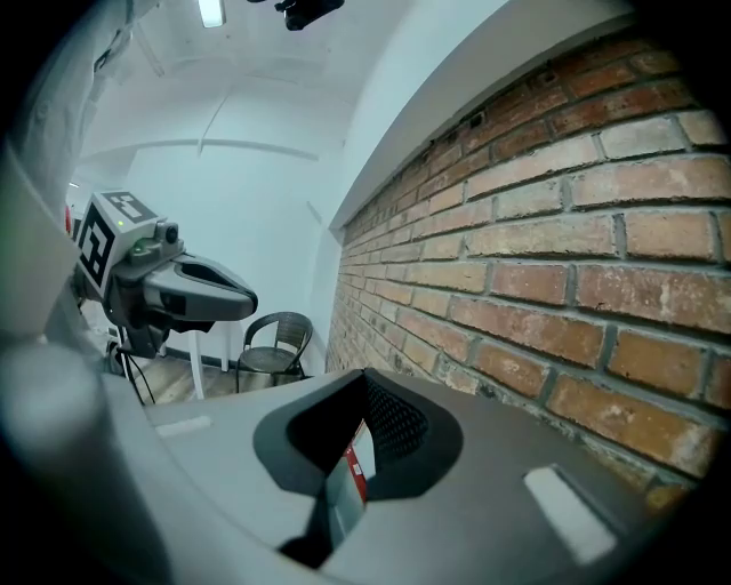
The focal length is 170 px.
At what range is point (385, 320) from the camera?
0.535 m

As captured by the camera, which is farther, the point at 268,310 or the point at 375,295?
the point at 268,310

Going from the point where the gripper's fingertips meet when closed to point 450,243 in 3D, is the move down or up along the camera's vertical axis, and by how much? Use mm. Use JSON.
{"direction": "up", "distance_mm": 138}

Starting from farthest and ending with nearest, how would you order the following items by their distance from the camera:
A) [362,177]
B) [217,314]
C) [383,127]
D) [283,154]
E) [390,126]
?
[283,154] → [362,177] → [383,127] → [390,126] → [217,314]

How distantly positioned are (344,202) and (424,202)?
0.539 m

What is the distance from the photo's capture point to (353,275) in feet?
3.166

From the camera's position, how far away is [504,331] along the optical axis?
198 millimetres

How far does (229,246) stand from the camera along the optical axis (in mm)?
1228

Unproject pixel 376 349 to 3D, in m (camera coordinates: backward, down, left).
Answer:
(-0.560, 0.212, -0.037)

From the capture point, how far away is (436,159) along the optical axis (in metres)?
0.380

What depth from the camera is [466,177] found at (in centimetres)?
28.7

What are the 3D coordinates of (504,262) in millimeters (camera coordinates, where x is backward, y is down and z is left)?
(-212, -35, -204)

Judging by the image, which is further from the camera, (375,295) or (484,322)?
(375,295)

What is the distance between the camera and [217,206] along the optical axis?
1.159 meters

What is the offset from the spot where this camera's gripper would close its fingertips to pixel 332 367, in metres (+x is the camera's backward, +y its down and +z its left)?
(-1.031, 0.518, 0.221)

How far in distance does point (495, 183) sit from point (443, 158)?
0.197 meters

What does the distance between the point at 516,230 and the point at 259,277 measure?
5.199 ft

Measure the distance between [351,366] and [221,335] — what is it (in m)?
1.332

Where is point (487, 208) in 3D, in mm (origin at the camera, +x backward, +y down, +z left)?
(-245, -133, -208)

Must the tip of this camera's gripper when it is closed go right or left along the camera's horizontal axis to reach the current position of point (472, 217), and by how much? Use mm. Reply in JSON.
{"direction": "right", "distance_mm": 203}

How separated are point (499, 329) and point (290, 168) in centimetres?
180.9

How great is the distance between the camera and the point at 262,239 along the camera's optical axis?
1.309 metres

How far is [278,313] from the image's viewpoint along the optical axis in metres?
1.356

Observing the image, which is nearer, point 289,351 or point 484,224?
point 484,224

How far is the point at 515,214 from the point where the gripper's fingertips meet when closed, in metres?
0.292

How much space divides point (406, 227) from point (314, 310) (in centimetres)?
113.2

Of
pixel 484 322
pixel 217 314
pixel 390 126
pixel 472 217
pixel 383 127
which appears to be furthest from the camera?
pixel 383 127
